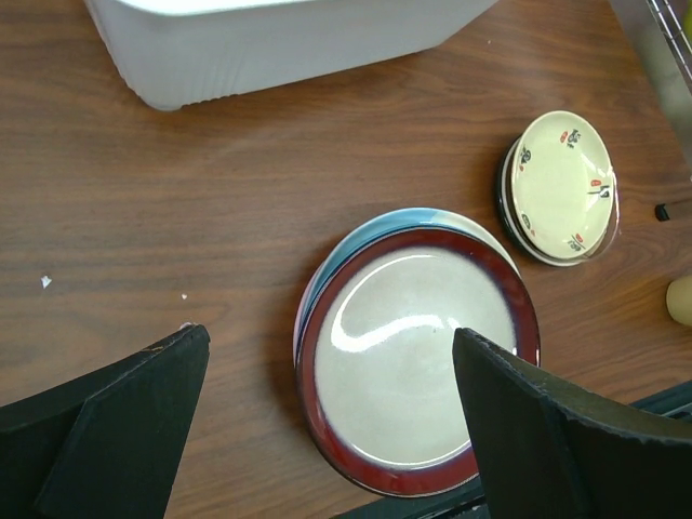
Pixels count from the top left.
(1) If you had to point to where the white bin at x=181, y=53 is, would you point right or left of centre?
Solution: Left.
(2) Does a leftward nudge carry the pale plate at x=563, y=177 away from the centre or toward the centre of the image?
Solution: Toward the centre.
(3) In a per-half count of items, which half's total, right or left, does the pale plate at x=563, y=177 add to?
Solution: Right.
